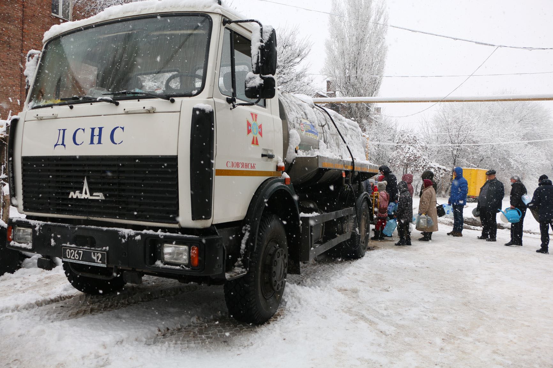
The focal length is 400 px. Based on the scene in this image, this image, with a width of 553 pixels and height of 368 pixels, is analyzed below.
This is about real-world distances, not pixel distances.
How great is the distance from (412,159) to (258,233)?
31.9 meters

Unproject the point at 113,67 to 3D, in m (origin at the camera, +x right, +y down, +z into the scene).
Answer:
(-1.43, -1.03, 3.49)

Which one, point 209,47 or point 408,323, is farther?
point 408,323

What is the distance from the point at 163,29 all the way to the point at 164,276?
83.0 inches

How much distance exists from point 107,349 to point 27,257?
3224mm

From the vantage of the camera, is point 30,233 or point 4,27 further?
point 4,27

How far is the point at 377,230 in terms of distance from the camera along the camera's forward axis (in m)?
10.2

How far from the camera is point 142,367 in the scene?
2943 millimetres

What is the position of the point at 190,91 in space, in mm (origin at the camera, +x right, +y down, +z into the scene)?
(-683, -739, 3160)

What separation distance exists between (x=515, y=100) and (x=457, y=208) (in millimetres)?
7073

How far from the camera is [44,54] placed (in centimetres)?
399

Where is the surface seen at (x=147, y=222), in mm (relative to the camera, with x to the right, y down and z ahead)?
(-1013, 299, 3109)

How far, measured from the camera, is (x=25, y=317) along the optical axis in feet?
12.3

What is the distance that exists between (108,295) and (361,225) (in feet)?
15.1

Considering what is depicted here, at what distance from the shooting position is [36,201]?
358 centimetres

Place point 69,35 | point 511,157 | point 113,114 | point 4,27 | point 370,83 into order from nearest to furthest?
point 113,114
point 69,35
point 4,27
point 370,83
point 511,157

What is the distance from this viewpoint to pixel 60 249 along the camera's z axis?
3342mm

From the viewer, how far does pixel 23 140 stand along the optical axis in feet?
12.0

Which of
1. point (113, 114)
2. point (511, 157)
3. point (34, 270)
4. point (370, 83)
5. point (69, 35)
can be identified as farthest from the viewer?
point (511, 157)

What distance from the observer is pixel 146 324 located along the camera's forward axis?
372 centimetres

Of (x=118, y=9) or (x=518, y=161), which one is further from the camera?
(x=518, y=161)

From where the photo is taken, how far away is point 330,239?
5.93 m

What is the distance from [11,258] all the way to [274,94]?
14.0 ft
